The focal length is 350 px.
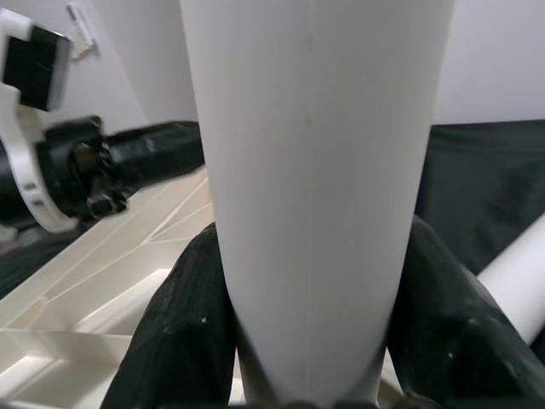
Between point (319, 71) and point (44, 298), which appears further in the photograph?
point (44, 298)

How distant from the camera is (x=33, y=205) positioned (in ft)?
0.566

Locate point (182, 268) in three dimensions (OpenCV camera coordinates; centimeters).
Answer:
(-1.8, 1.3, 6.7)

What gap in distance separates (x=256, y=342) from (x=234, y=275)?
0.047ft

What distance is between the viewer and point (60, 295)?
349mm

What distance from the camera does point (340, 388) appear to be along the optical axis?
6.6cm

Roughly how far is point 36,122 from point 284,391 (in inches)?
7.15

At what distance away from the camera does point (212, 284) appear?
0.062 m

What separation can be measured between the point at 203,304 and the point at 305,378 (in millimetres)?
25

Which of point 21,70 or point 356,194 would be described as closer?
point 356,194

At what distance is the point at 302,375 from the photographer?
0.209 feet

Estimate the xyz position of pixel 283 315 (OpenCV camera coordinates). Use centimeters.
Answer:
(0.2, 2.0, 5.8)

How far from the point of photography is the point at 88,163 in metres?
0.183

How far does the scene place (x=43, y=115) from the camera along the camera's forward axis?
0.590 feet

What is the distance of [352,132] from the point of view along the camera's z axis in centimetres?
5.1

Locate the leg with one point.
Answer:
(311, 170)

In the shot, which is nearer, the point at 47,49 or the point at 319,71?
the point at 319,71

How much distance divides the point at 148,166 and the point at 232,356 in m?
0.153
